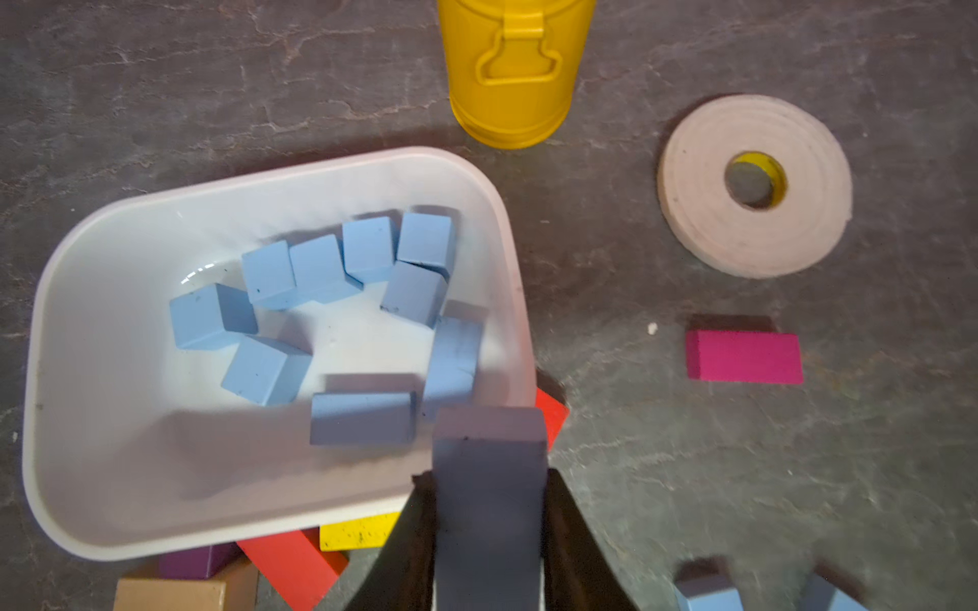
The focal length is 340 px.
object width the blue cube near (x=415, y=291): 3.4 centimetres
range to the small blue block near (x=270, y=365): 19.6 centimetres
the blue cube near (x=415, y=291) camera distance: 20.2 centimetres
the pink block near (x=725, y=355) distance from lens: 20.8 centimetres
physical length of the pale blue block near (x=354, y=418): 6.2 centimetres
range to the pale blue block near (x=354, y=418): 20.5 centimetres
